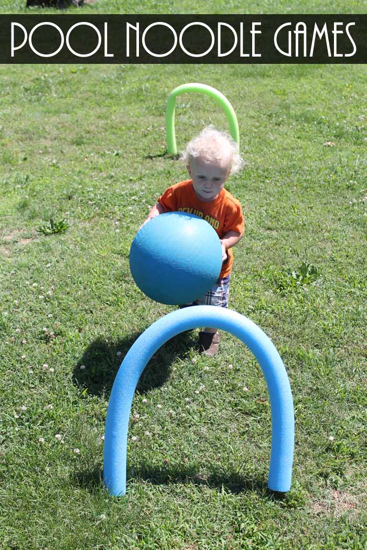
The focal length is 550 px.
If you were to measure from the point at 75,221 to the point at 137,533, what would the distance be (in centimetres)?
380

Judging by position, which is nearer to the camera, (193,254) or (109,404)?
(109,404)

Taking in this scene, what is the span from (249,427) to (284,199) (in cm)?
349

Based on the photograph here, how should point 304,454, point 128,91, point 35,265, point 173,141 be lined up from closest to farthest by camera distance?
point 304,454
point 35,265
point 173,141
point 128,91

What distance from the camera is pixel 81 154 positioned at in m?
7.72

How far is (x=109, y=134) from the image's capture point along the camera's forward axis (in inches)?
331

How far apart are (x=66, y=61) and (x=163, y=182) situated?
689 cm

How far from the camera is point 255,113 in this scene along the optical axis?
9.09 m

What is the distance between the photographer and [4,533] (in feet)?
9.18

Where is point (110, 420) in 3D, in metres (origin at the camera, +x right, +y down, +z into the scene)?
(-0.36, 0.73, 2.73)

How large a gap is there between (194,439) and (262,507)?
616 millimetres

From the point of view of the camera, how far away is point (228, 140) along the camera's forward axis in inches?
146

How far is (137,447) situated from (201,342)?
1.04 metres

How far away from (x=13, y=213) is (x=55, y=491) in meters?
3.87

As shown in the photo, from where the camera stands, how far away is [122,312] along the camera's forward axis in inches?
176

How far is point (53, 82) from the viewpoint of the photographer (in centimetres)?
1084

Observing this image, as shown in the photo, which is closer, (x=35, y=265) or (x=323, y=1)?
(x=35, y=265)

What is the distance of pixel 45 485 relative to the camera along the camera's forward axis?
9.87ft

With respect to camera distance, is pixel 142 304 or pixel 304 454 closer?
pixel 304 454

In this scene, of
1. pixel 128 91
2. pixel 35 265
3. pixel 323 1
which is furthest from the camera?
pixel 323 1

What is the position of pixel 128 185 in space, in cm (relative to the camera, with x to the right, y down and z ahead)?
(-67, -110, 671)

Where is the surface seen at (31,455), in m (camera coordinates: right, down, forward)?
(-0.89, 1.06, 3.21)

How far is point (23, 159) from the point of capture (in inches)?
297
